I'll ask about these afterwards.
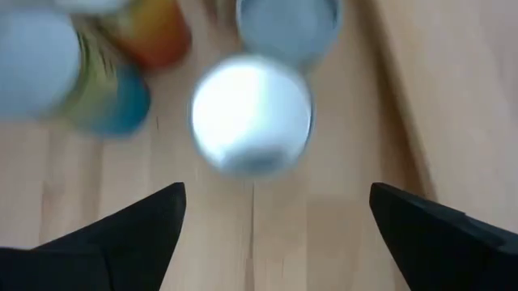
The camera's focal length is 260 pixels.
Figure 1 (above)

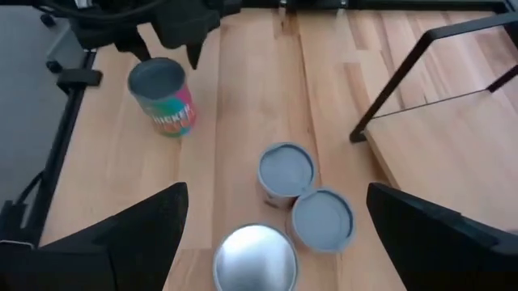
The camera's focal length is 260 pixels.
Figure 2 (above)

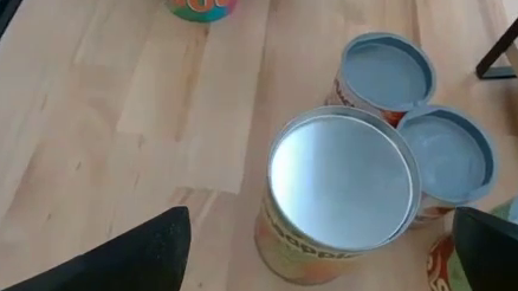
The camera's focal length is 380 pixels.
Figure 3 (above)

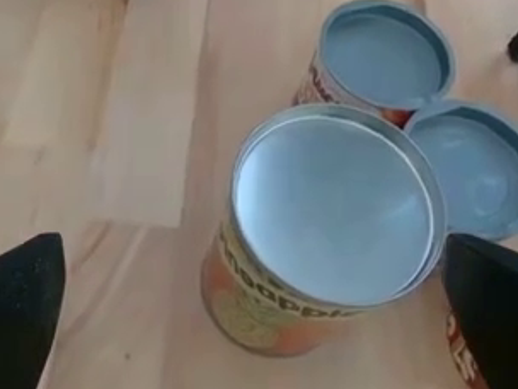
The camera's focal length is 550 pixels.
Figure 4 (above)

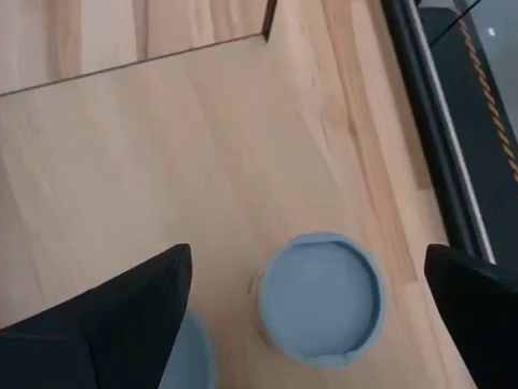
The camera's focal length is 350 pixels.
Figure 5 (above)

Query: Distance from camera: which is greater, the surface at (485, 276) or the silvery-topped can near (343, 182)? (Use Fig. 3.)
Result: The silvery-topped can near (343, 182)
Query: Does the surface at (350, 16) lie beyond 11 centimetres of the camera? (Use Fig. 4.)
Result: Yes
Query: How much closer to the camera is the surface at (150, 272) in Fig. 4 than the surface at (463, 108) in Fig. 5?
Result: 115.6 centimetres
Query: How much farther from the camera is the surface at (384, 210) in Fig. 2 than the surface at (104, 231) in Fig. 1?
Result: 2.9 centimetres
